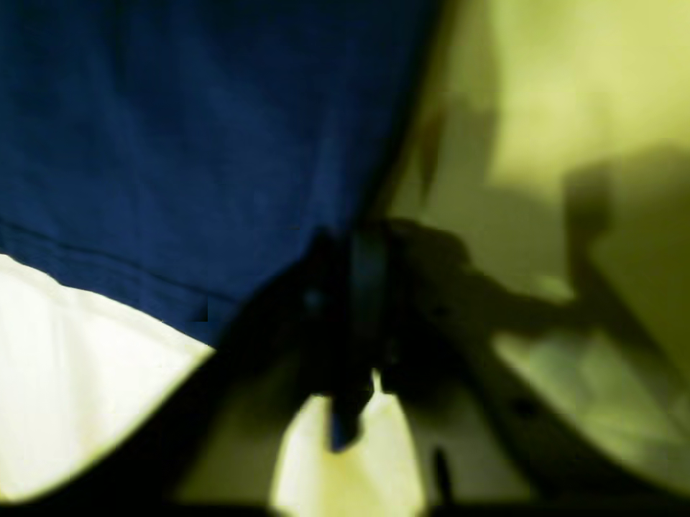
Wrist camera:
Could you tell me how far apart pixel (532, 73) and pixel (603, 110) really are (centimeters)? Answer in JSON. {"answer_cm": 1.7}
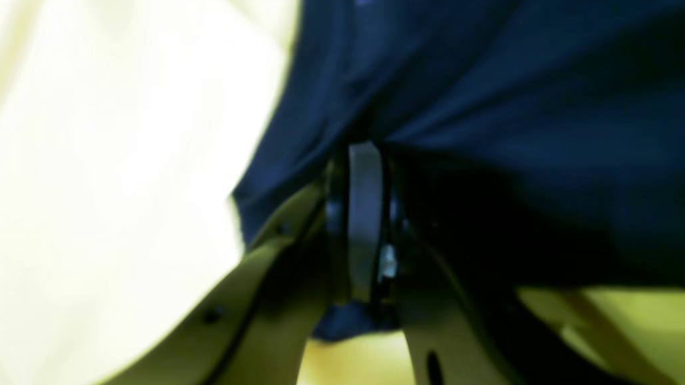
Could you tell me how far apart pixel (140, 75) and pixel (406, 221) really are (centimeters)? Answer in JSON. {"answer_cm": 12.6}
